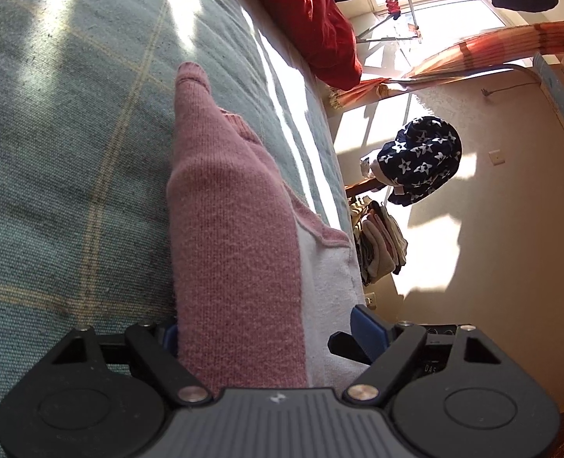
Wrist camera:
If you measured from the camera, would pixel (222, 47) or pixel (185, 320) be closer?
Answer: pixel (185, 320)
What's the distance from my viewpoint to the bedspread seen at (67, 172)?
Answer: 4.3 inches
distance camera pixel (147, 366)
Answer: 2.7 inches
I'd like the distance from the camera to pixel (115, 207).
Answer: 5.3 inches
